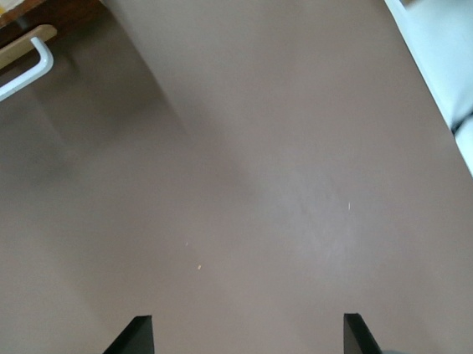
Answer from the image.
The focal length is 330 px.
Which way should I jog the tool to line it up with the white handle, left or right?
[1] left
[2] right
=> [1]
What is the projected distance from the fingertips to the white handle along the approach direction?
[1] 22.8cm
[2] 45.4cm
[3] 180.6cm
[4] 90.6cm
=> [1]
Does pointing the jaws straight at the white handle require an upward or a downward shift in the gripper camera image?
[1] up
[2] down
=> [1]
